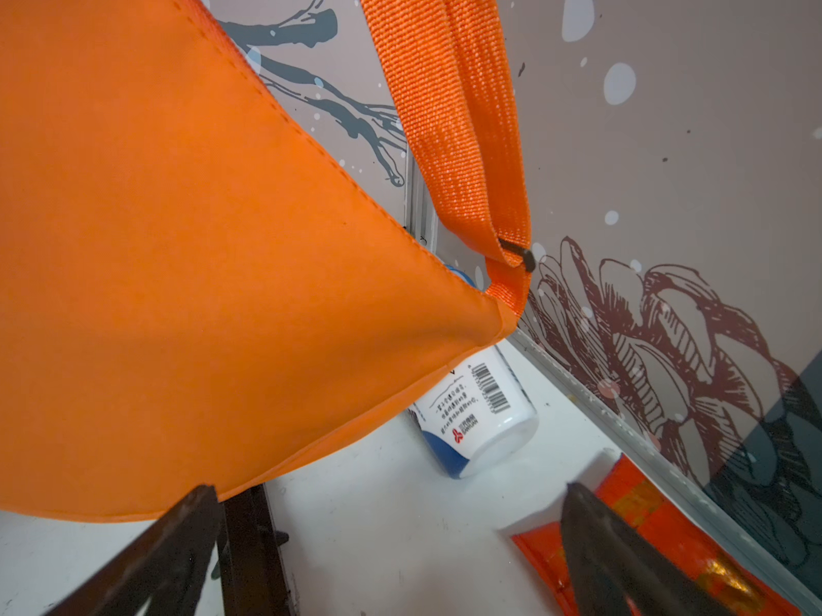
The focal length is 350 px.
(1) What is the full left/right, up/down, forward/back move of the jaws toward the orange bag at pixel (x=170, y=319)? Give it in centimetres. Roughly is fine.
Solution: 7cm left / 4cm up / 3cm forward.
